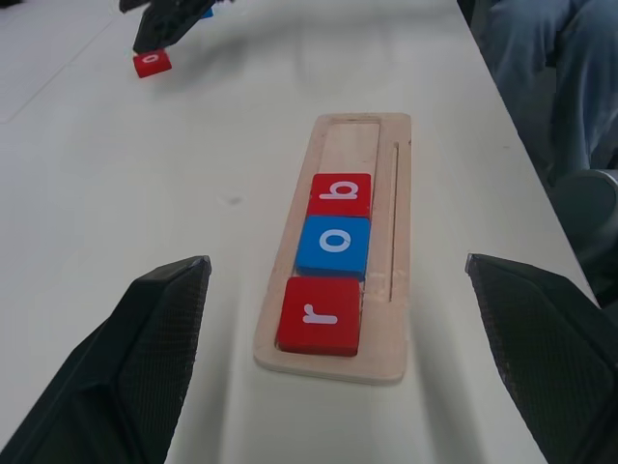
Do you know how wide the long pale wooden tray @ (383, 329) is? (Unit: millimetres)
about 57 millimetres
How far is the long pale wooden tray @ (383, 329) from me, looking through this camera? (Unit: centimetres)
about 13.9 centimetres
